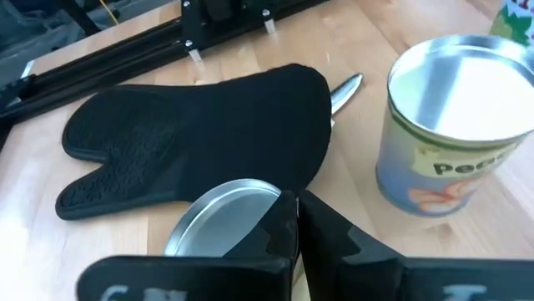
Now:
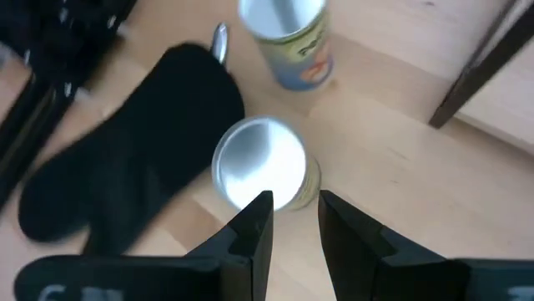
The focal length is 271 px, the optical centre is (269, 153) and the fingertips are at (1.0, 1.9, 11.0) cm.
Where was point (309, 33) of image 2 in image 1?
[470, 153]
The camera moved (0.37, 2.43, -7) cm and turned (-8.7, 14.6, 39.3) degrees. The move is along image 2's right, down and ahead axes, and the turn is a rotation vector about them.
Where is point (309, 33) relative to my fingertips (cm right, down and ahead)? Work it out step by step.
In image 1: (470, 153)
Lens distortion: small
Without the rotation = (470, 153) rotated by (8.7, -14.6, -39.3) degrees = (336, 21)
Parallax in x = 336 − 309 = 27 px
Pixels from centre = 336 − 269 = 67 px
Depth = (focal length × move right − pixels from centre × move ahead) / parallax = (271 × 0.37 − 67 × (-7)) / 27 = (100.27 − (-469)) / 27 = 569.27 / 27 = 21.1 cm
Right of the camera = (x − centre x) × depth / focal length = (309 − 269) × 21.1 / 271 = 3.1 cm
Down from the camera = (y − centre y) × depth / focal length = (33 − 153) × 21.1 / 271 = -9.3 cm
From the fingertips = (right, down, depth) − fingertips = (3.1, -9.3, 21.1) − (1.0, 1.9, 11.0) = (2.1, -11.2, 10.1) cm
Between the fingers? no
